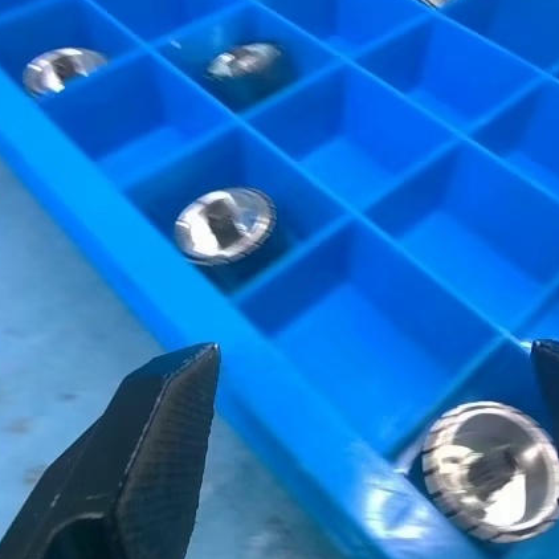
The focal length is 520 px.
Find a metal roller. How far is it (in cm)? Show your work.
Position in the image: (486, 469)
Edges: (439, 417), (549, 528)
Span in the image = √((549 − 439)² + (528 − 417)²) = 156 px
Actual span ≈ 3.7 cm
Depth = focal length × actual span ÷ span in the image = 520 × 3.7 ÷ 156 = 12.3 cm
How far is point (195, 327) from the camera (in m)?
0.117
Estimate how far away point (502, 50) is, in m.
0.200
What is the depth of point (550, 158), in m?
0.208
